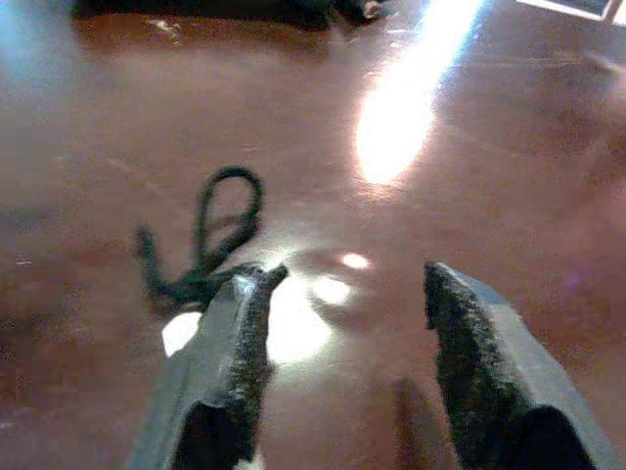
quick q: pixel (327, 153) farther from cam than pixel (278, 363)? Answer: yes
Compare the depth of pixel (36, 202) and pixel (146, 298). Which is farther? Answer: pixel (36, 202)
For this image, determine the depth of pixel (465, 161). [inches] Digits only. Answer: 8.8
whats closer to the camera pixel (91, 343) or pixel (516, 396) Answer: pixel (516, 396)
